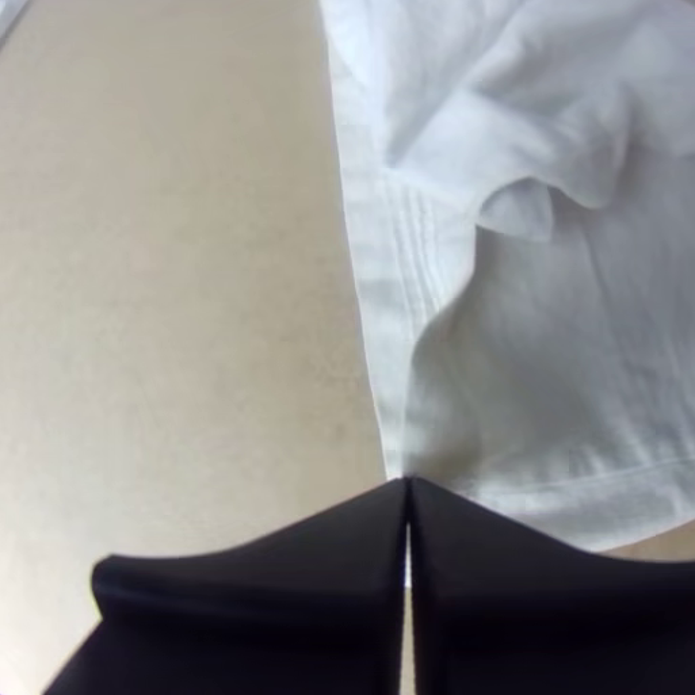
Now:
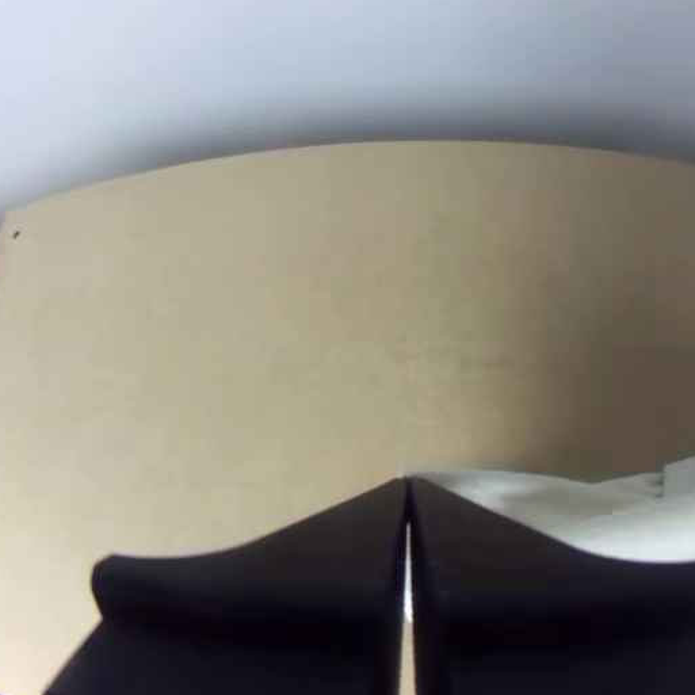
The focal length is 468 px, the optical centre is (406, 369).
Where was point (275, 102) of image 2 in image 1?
out of view
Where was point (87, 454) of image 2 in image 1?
[92, 28]
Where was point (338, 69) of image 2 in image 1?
out of view
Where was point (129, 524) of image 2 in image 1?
[110, 47]
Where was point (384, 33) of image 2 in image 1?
out of view
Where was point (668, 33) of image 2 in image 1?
out of view
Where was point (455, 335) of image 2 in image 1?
out of view
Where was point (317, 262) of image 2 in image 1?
out of view
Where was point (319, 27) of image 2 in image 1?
out of view
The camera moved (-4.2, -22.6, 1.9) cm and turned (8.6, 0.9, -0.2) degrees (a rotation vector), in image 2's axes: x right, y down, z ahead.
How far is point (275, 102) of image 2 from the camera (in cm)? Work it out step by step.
Same point in image 1: out of view, so can't triangulate
Depth ≈ 32.9 cm
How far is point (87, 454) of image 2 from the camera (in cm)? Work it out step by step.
Same point in image 1: (92, 28)
Lens distortion: too large to triangulate
Depth ≈ 18.8 cm
